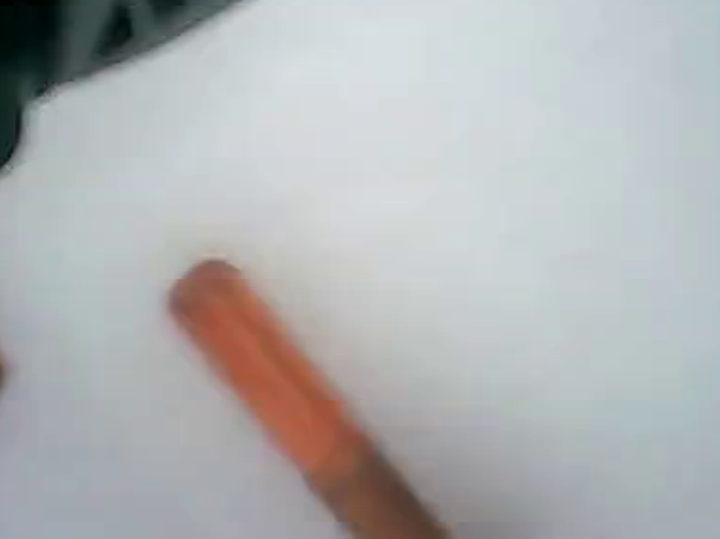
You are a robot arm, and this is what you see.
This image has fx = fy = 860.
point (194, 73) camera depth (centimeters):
11.0
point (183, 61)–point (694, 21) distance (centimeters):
6.5
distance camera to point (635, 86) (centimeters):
11.9
